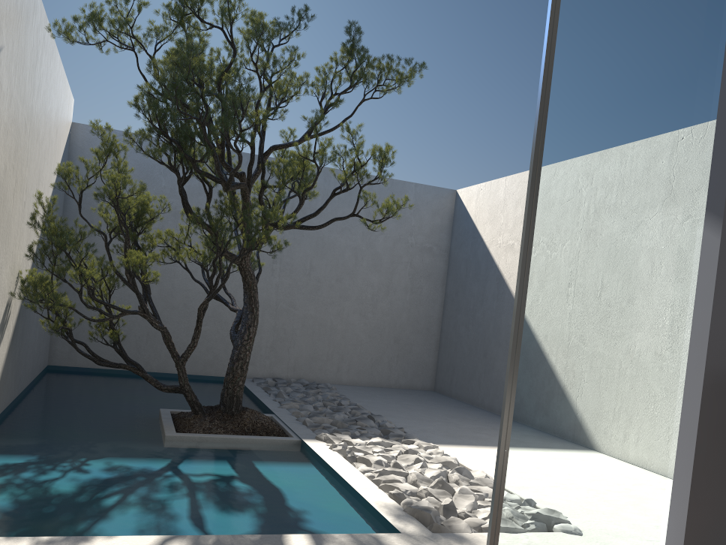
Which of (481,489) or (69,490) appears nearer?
(69,490)

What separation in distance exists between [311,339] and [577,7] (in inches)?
243

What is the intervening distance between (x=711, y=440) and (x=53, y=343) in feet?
22.3

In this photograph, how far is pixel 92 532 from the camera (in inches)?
111

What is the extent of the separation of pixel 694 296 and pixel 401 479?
1991mm

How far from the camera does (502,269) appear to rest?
774 cm

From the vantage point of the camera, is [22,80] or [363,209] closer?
[22,80]

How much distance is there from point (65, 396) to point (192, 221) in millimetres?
2481

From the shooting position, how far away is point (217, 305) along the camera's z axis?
26.5 ft

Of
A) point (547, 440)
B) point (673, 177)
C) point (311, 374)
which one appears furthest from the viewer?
point (311, 374)

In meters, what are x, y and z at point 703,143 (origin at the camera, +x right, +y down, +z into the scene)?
(1.51, -0.57, 3.01)

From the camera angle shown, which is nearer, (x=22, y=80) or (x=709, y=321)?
(x=709, y=321)

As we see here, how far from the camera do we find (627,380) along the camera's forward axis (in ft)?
9.41

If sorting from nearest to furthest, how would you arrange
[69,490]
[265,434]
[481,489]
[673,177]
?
[673,177]
[69,490]
[481,489]
[265,434]

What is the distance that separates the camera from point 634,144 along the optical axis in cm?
288

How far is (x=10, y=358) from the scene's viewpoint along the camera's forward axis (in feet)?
16.1

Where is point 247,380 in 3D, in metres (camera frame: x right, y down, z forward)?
(-1.39, 1.31, 7.94)

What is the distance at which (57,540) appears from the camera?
2582mm

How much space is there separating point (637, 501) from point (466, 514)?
0.93m

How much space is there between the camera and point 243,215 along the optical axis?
16.8 feet

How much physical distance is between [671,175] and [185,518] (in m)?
2.73

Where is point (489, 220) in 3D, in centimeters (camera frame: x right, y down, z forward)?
(154, -63, 818)

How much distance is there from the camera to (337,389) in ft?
26.5
